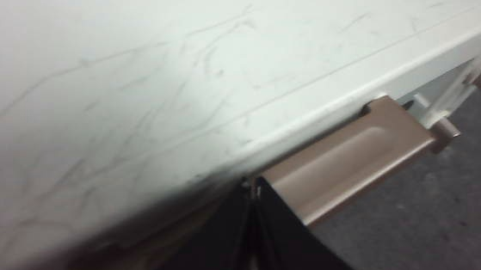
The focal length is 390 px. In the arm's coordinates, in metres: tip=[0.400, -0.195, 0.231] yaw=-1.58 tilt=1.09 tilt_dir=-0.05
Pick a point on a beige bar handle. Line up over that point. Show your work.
Beige bar handle: pixel (350, 168)
Where the gripper would land: (256, 189)
Error right in the image ≈ 0.035 m
Error up in the image ≈ 0.014 m
Image right, in the arm's axes = (cos(yaw), sin(yaw)) = (cos(-1.58), sin(-1.58)) = (-0.009, -1.000)
Image up, in the arm's axes = (-sin(yaw), cos(yaw)) = (1.000, -0.009)
Move = error right * image right + error up * image up = 0.035 * (-0.009, -1.000) + 0.014 * (1.000, -0.009) = (0.014, -0.035) m
Goal = tip + move = (0.400, -0.195) + (0.014, -0.035) = (0.414, -0.230) m
Length of the move = sqrt(0.014^2 + (-0.035)^2) = 0.038 m
Lined up before the move (within 0.02 m)? 0.038 >= 0.02, so no
